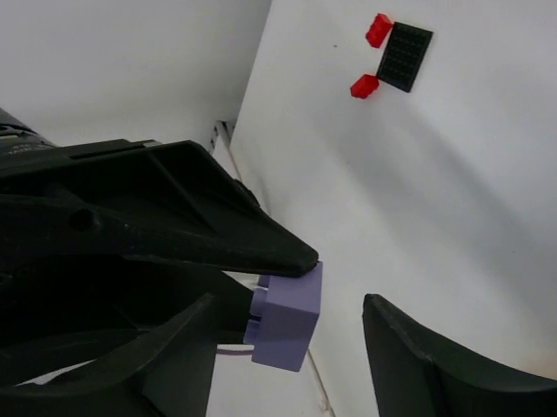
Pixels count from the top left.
Prompt: By how much, and which way, is the purple brick @ (287, 319) off to the side of the gripper?
Response: 0.1 centimetres to the left

Prompt: How far must the jaws travel forward to reach the level of the black brick @ (404, 57)?
[A] 25.3 centimetres
[B] 17.2 centimetres
[C] 11.7 centimetres
[D] 37.3 centimetres
Response: [A] 25.3 centimetres

Prompt: how far sideways is the black brick @ (404, 57) from the tool tip
[A] 9.5 centimetres to the left
[B] 9.5 centimetres to the right
Response: [B] 9.5 centimetres to the right

Prompt: Say the depth of the purple brick @ (287, 319).
[A] 58.3 centimetres
[B] 13.6 centimetres
[C] 28.1 centimetres
Response: [B] 13.6 centimetres

